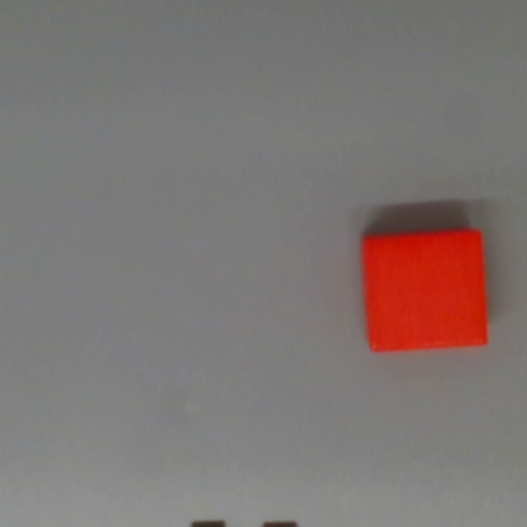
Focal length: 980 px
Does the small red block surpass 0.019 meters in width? Yes.
